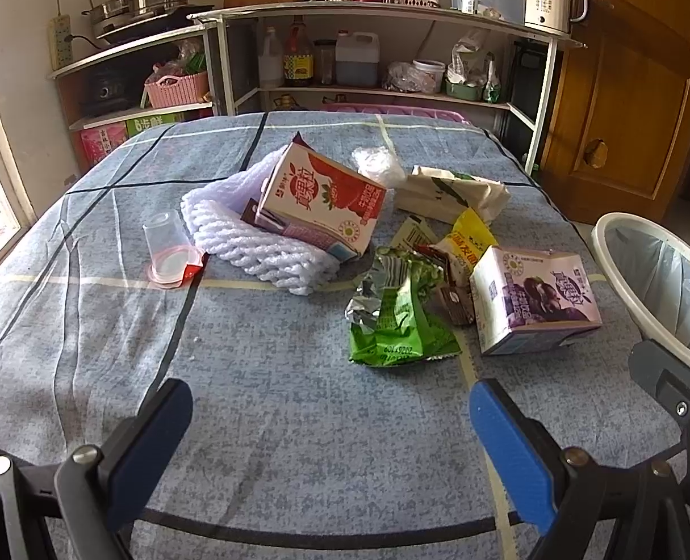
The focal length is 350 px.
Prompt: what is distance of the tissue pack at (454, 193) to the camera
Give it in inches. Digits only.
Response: 10.0

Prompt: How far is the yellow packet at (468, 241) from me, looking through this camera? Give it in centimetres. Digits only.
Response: 21.7

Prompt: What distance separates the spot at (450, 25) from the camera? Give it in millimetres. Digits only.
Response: 1072

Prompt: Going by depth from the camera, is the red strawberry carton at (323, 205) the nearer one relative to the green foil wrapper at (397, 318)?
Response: no

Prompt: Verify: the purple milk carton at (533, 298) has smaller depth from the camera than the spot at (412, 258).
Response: yes

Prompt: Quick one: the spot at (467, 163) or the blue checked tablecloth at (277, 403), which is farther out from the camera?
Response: spot at (467, 163)

